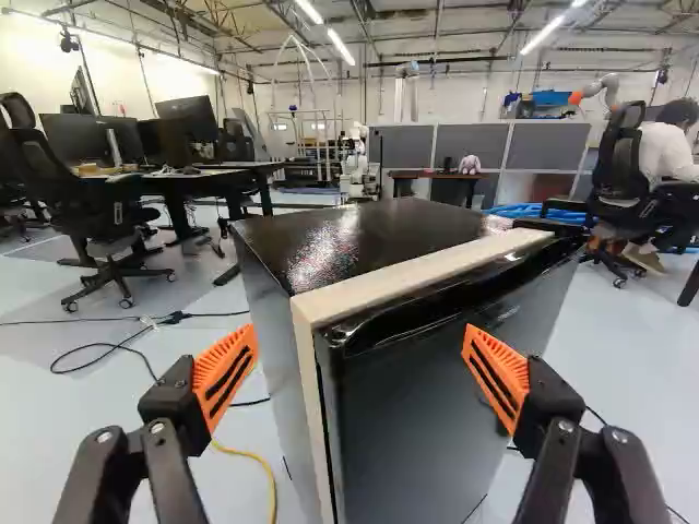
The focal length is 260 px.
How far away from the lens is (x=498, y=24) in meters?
5.61

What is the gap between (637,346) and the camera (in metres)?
1.35

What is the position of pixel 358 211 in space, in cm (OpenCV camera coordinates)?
(-0.3, -12.9, 55.2)

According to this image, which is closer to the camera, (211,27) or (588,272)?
(588,272)

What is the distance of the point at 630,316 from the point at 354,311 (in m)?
2.20

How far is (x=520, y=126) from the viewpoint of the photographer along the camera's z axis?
3.08 m

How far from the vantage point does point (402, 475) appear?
33.8 centimetres

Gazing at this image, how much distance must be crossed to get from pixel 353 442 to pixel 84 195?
1.82m

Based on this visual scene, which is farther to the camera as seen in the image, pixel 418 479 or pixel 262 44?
pixel 262 44

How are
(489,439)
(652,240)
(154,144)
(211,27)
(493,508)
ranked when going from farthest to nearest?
(211,27)
(652,240)
(154,144)
(493,508)
(489,439)

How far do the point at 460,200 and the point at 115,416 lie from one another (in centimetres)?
346.9

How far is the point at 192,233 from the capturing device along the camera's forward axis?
3001 mm

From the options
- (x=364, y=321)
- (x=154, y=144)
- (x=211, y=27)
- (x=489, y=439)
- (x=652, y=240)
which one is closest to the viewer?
(x=364, y=321)

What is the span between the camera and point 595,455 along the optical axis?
0.10 meters

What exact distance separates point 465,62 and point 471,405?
8.24m

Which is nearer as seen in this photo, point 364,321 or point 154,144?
point 364,321

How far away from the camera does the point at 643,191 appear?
5.642 ft

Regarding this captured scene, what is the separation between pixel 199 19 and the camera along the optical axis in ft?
16.38

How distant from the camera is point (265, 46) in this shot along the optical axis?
5.83 metres

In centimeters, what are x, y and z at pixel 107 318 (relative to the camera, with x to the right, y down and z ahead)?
(-150.8, 27.6, 153.3)

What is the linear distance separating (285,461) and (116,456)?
851 mm

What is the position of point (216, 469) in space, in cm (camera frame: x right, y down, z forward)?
(-44.5, 61.5, 80.0)

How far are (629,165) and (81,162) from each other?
357.2cm
